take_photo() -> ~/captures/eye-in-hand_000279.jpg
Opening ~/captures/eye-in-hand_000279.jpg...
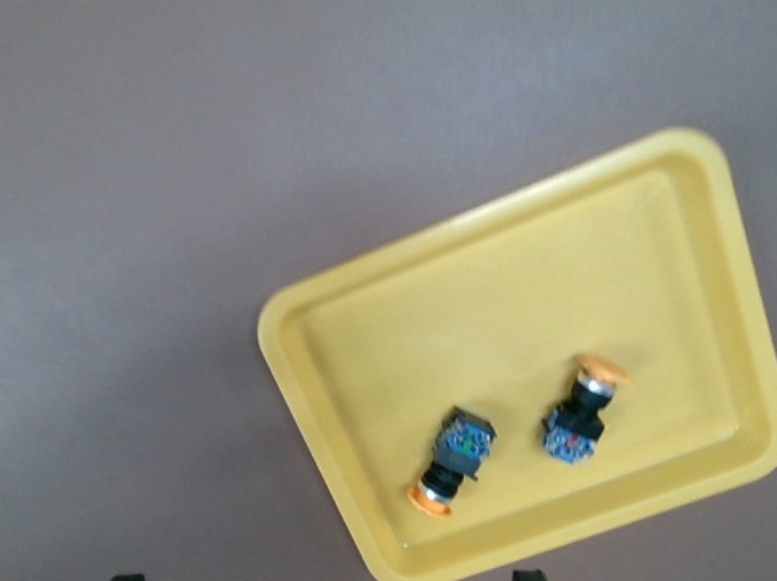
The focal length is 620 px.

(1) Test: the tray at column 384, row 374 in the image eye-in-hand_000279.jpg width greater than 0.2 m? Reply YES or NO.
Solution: YES
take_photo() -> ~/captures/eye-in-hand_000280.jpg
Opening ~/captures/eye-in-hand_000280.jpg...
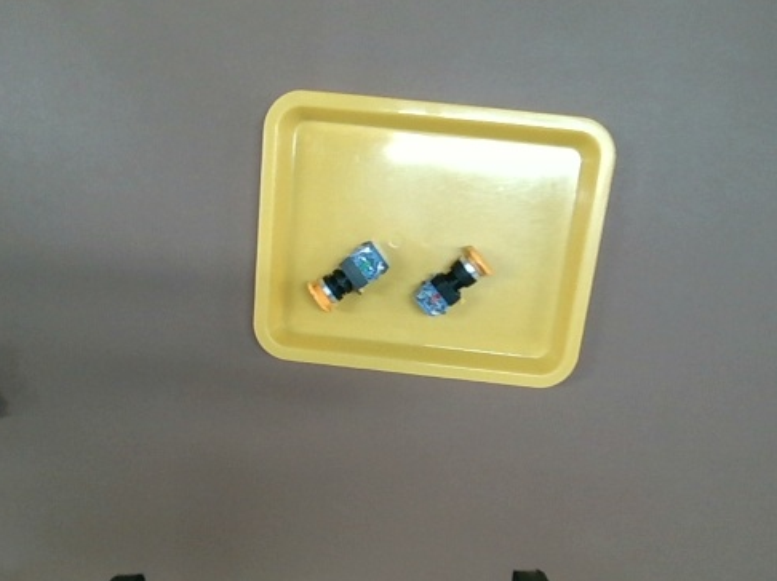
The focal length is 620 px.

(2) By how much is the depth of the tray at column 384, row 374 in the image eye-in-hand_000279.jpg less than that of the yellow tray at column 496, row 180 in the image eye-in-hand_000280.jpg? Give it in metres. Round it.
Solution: 0.14
